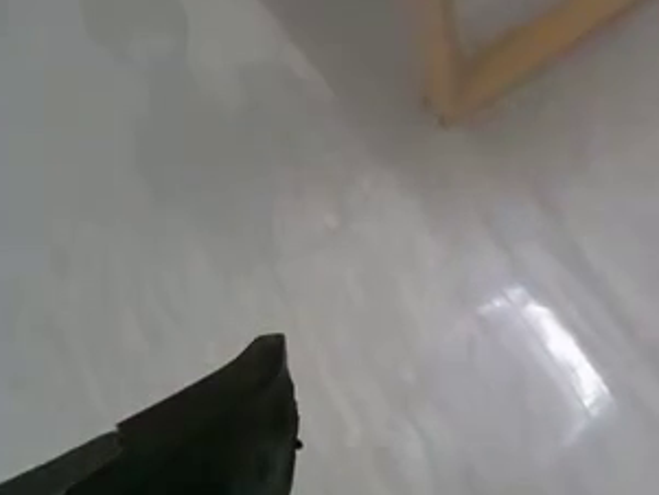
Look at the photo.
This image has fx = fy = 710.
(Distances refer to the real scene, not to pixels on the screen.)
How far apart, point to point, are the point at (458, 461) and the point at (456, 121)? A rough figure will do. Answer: I'd say 15 cm.
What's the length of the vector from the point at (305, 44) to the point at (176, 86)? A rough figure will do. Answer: approx 6 cm
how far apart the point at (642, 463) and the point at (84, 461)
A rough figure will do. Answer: Estimated: 23 cm.
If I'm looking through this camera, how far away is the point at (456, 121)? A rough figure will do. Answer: The depth is 31 cm.
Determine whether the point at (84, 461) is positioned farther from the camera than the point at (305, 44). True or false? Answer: False
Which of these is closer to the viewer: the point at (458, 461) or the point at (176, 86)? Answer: The point at (458, 461) is in front.
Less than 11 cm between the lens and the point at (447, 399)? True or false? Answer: False
